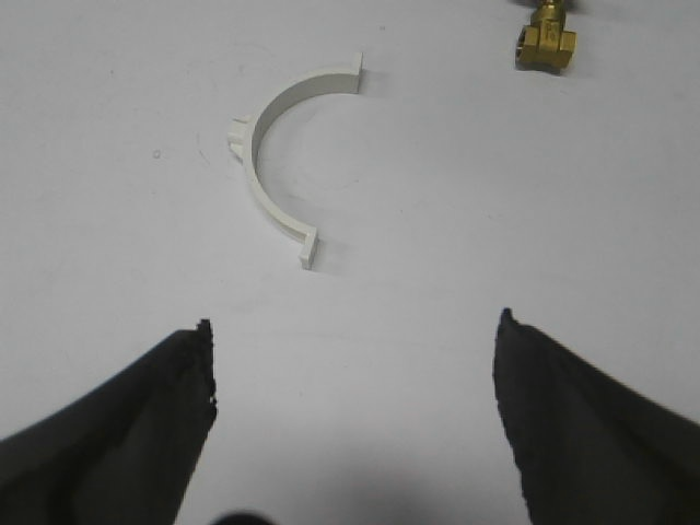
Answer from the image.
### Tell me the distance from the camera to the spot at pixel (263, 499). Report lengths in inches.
11.2 inches from the camera.

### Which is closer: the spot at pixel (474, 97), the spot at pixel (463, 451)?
The spot at pixel (463, 451).

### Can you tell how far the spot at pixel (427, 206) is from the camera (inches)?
It's roughly 13.6 inches from the lens.

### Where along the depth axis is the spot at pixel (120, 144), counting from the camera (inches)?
Roughly 14.1 inches.

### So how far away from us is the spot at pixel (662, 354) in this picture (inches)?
That's 12.4 inches.

